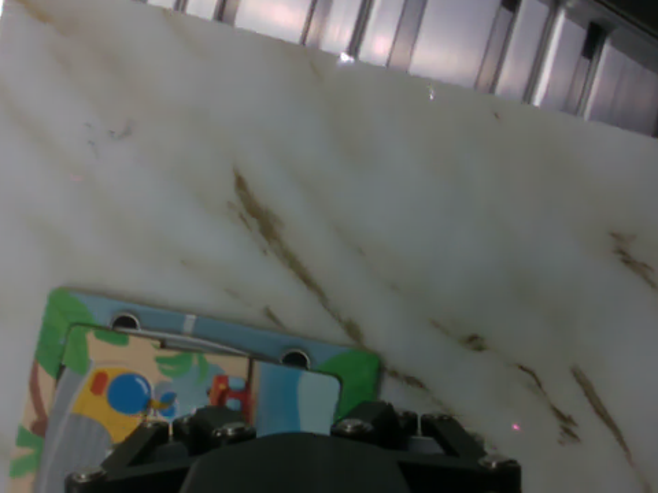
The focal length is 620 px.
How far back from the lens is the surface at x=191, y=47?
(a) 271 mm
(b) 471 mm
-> (a) 271 mm
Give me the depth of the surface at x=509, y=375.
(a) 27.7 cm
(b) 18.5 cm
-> (a) 27.7 cm
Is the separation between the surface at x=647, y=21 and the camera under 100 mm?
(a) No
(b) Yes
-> (a) No
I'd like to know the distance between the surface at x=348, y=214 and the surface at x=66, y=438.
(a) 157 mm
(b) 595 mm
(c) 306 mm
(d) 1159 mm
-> (a) 157 mm
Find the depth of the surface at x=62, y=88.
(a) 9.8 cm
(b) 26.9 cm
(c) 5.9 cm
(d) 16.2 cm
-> (b) 26.9 cm
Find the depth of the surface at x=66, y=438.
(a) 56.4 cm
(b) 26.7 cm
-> (b) 26.7 cm
